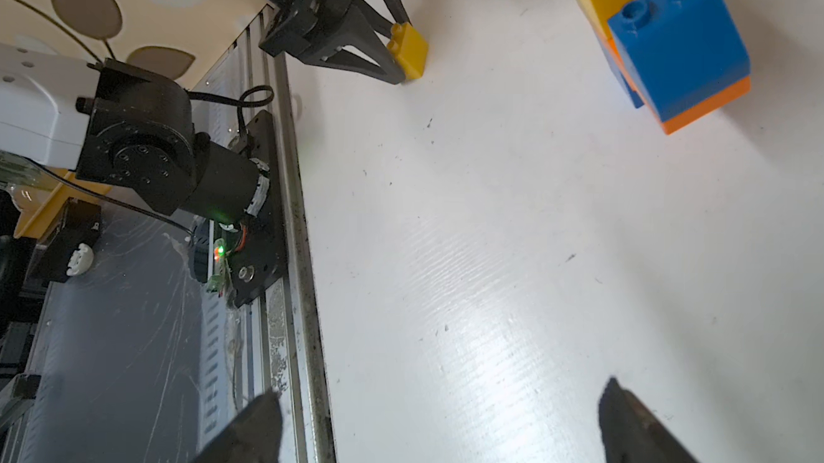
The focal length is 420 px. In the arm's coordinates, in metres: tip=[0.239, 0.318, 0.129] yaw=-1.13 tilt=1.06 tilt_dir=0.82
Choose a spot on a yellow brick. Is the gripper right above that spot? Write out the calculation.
Yellow brick: pixel (410, 46)
Where the gripper would land: (586, 422)
Offset right in the image: about -0.090 m
Offset up in the image: about 0.239 m
Image right, in the arm's axes = (cos(yaw), sin(yaw)) = (cos(-1.13), sin(-1.13)) = (0.427, -0.904)
Image up, in the arm's axes = (-sin(yaw), cos(yaw)) = (0.904, 0.427)
Move = offset right * image right + offset up * image up = -0.090 * (0.427, -0.904) + 0.239 * (0.904, 0.427) = (0.178, 0.183) m
Goal = tip + move = (0.239, 0.318) + (0.178, 0.183) = (0.417, 0.501) m
Distance to move = sqrt(0.178^2 + 0.183^2) = 0.255 m
Lined up (within 0.02 m)? 0.255 >= 0.02, so no
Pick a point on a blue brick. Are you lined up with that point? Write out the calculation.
Blue brick: pixel (680, 44)
Where the gripper would land: (586, 422)
Offset right in the image: about 0.071 m
Offset up in the image: about 0.108 m
Image right, in the arm's axes = (cos(yaw), sin(yaw)) = (cos(-1.13), sin(-1.13)) = (0.427, -0.904)
Image up, in the arm's axes = (-sin(yaw), cos(yaw)) = (0.904, 0.427)
Move = offset right * image right + offset up * image up = 0.071 * (0.427, -0.904) + 0.108 * (0.904, 0.427) = (0.128, -0.018) m
Goal = tip + move = (0.239, 0.318) + (0.128, -0.018) = (0.367, 0.300) m
Distance to move = sqrt(0.128^2 + (-0.018)^2) = 0.129 m
Lined up (within 0.02 m)? 0.129 >= 0.02, so no
